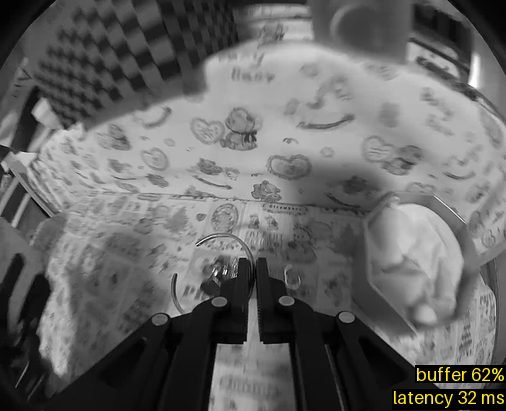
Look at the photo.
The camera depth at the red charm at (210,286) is 14.3 centimeters.
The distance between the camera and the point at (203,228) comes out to 19.0 centimeters.
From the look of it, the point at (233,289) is 9.1 centimeters from the camera.
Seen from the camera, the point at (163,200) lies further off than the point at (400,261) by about 10.1 centimeters.
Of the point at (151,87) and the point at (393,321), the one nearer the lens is the point at (393,321).
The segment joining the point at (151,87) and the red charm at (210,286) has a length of 16.2 centimeters.
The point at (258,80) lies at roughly 9.8 centimeters from the camera.
